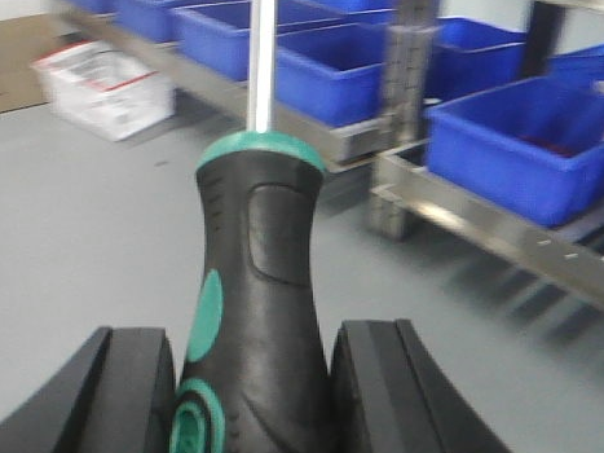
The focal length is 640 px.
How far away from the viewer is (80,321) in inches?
64.32

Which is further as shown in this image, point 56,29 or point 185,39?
point 56,29

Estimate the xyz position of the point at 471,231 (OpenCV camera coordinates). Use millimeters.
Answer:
(373, 9, 1453)

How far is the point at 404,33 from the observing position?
5.025ft

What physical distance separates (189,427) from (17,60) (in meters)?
2.860

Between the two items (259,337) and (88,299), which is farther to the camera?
(88,299)

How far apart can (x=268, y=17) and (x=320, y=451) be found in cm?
25.8

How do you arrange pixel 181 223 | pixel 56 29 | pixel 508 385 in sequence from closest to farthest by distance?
pixel 508 385, pixel 181 223, pixel 56 29

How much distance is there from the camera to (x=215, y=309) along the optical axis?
0.386 ft

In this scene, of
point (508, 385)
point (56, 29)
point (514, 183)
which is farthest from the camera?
point (56, 29)

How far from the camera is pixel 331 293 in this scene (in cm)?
172.4

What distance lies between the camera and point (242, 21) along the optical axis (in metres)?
2.173

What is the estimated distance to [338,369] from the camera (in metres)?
0.113

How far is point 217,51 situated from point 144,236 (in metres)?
0.623

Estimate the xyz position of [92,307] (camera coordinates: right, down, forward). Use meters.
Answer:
(-0.559, 0.217, 1.680)

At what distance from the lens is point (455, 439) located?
3.51 inches

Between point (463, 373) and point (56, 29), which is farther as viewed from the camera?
point (56, 29)

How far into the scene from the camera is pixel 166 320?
5.370ft

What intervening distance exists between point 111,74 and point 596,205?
1846mm

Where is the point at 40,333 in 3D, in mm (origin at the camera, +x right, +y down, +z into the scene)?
(-666, 273, 1602)

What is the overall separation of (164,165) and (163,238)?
1.460ft

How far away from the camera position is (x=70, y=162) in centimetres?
230.2

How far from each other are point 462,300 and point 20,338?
1.136 meters
